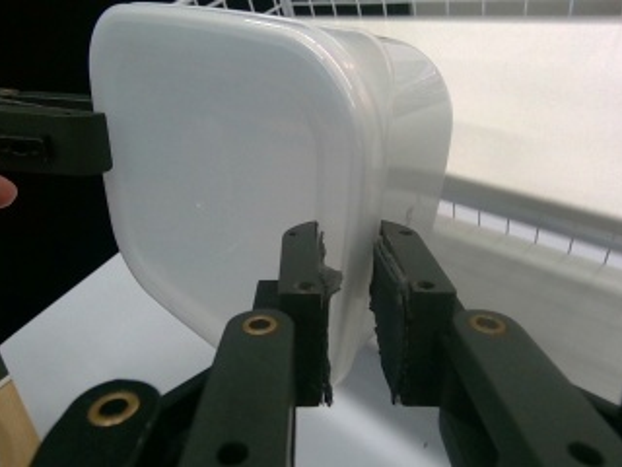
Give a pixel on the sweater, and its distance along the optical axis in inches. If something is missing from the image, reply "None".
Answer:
None
